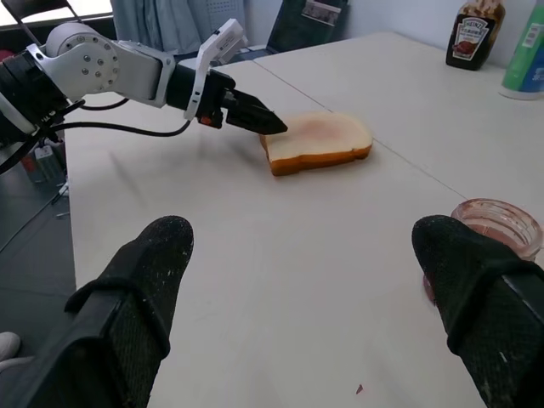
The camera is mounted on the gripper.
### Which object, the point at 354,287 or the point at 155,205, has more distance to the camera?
the point at 155,205

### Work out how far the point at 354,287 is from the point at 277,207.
12.3 cm

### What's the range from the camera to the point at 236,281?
29.0 cm

